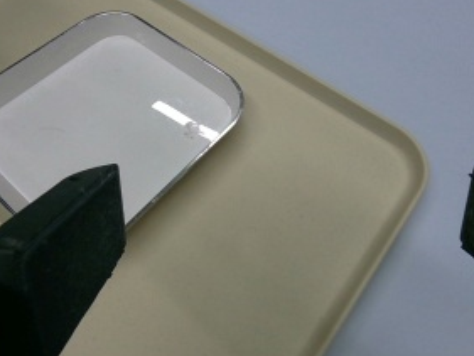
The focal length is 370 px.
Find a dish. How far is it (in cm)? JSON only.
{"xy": [90, 107], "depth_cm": 25.4}
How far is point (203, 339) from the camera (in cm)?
18.5
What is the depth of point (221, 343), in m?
0.18
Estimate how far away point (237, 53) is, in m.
0.28
